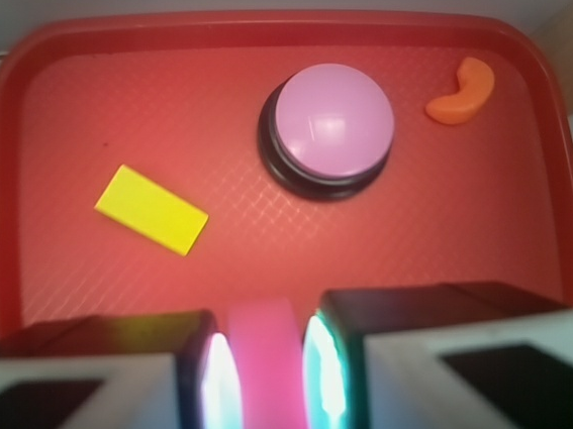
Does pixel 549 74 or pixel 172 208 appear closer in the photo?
pixel 172 208

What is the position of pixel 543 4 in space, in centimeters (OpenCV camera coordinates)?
(19.1, -15.6, 22.8)

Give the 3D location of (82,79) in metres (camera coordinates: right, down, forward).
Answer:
(-0.137, -0.091, 0.211)

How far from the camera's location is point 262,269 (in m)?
0.213

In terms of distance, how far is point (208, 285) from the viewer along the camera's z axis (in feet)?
0.679

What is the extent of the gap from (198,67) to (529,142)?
0.256 meters

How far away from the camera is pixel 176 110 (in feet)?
0.715

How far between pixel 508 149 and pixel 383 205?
0.374 feet

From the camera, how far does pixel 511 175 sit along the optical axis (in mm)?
249

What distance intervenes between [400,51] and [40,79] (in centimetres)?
25.6

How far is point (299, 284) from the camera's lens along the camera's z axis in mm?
215

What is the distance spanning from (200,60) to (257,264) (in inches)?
5.72

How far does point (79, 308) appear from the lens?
19.3cm

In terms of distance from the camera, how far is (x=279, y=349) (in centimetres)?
20.6

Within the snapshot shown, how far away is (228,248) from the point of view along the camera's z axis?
212 mm

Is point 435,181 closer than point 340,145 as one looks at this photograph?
No

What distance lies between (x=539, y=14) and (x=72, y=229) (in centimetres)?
36.7

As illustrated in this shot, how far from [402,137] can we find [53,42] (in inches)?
9.78

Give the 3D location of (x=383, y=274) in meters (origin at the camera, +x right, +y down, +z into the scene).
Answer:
(0.065, 0.040, 0.224)

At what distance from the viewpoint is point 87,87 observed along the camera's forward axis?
0.211 m
